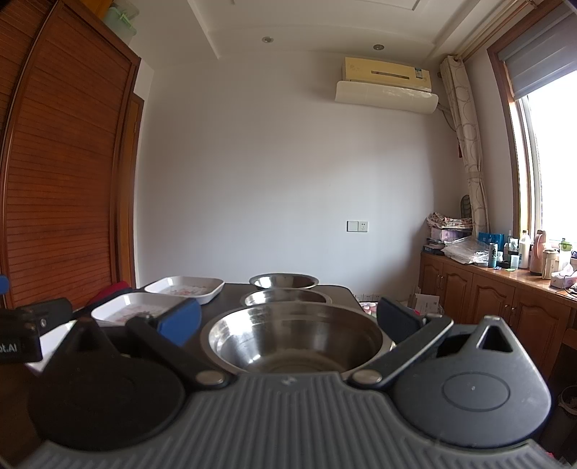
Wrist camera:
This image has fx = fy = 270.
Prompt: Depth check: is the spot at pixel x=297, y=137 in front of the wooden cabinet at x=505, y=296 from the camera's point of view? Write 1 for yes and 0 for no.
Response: 0

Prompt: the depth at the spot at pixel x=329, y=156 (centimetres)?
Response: 191.4 cm, roughly.

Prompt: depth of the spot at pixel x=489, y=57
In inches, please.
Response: Maybe 45.4 in.

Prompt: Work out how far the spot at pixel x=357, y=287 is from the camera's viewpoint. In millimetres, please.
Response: It's about 1962 mm away.

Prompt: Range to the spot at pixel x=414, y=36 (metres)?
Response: Around 1.433 m.

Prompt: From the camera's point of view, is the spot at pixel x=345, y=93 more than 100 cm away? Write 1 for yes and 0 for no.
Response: 1

